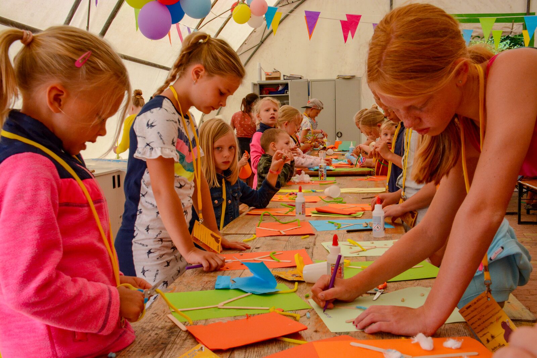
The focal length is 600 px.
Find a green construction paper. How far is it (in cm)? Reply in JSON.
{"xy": [367, 300], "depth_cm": 126.4}
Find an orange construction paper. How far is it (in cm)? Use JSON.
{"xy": [244, 330], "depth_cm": 113.0}
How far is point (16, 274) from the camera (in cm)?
94.8
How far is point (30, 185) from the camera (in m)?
0.971
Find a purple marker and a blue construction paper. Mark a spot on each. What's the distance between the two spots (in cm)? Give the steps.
Purple marker: at (333, 278), depth ≈ 125.5 cm
Blue construction paper: at (343, 222), depth ≈ 201.5 cm
Difference in the image plane ≈ 13.2 cm
Depth difference = 201.5 - 125.5 = 76.0 cm
Total distance = √(difference in the image plane² + depth difference²) = √(13.2² + 76.0²) = 77.1 cm
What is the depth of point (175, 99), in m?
1.657
